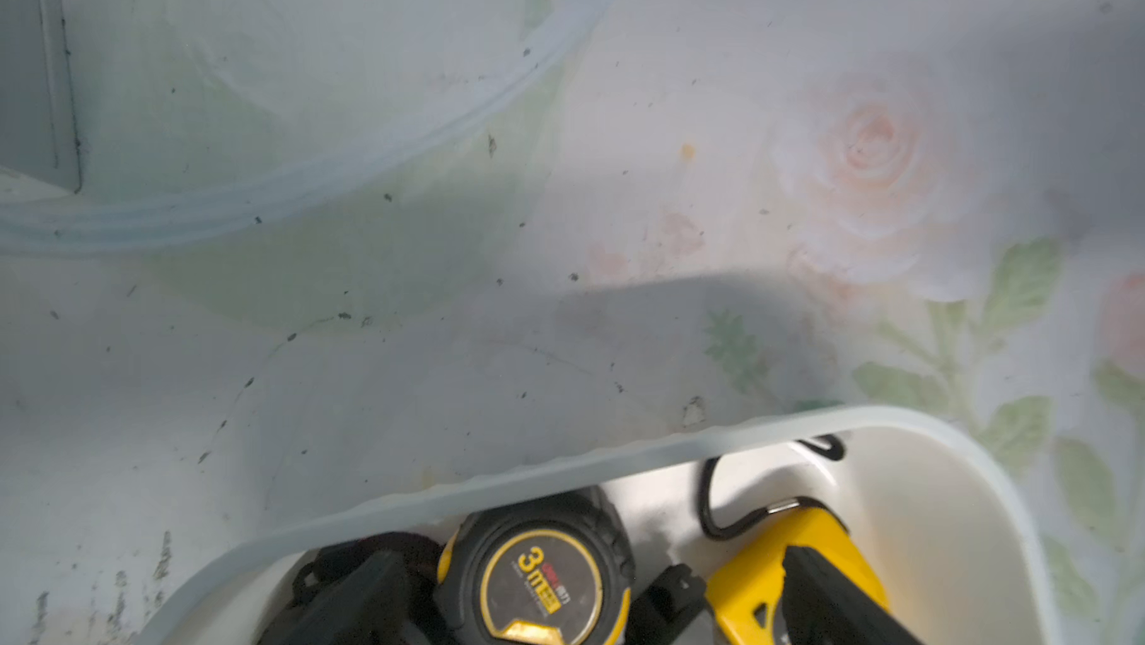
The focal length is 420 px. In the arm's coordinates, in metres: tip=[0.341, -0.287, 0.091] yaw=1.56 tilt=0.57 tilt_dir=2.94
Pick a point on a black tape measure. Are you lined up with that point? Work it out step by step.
Black tape measure: pixel (536, 571)
Where the gripper would land: (576, 497)
Error right in the image ≈ -0.012 m
Error up in the image ≈ -0.020 m
Image right, in the arm's axes = (cos(yaw), sin(yaw)) = (cos(1.56), sin(1.56)) = (0.011, 1.000)
Image up, in the arm's axes = (-sin(yaw), cos(yaw)) = (-1.000, 0.011)
Move = error right × image right + error up × image up = -0.012 × (0.011, 1.000) + (-0.020) × (-1.000, 0.011) = (0.020, -0.012) m
New position = tip + move = (0.341, -0.287) + (0.020, -0.012) = (0.361, -0.299) m
Distance to move = √(0.020² + (-0.012)²) = 0.023 m
Lined up (within 0.02 m)? 0.023 ≥ 0.02, so no
